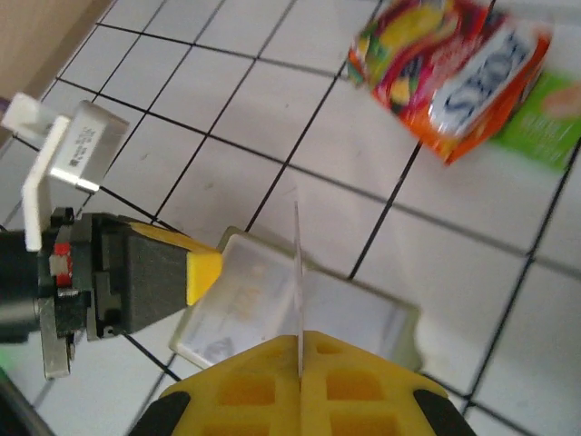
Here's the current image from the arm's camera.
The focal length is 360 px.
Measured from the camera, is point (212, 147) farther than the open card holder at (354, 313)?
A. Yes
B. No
A
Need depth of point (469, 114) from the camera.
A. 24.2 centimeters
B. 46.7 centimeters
A
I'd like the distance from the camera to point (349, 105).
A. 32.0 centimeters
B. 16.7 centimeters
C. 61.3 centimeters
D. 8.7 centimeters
A
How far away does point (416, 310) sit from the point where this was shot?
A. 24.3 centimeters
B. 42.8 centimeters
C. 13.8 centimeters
A
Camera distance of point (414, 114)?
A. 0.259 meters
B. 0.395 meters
A
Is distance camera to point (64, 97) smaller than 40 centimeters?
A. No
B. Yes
A
